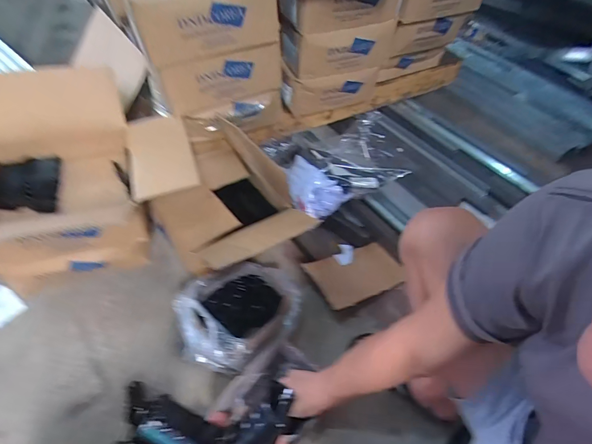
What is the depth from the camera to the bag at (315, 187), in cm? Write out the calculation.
Edge pixels: (286, 170), (339, 207)
Physical size parallel to the image plane ≈ 18.6 cm
Size in pixels = √((339 - 286)² + (207 - 170)²) = 65 px
Focal length ≈ 350 px
Depth = focal length × physical size / size in pixels = 350 × 18.6 / 65 = 100.2 cm
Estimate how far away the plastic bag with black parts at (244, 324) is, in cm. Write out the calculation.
Edge pixels: (172, 306), (301, 306)
Physical size parallel to the image plane ≈ 29.3 cm
Size in pixels = 301 - 172 = 129 px
Depth = focal length × physical size / size in pixels = 350 × 29.3 / 129 = 79.5 cm
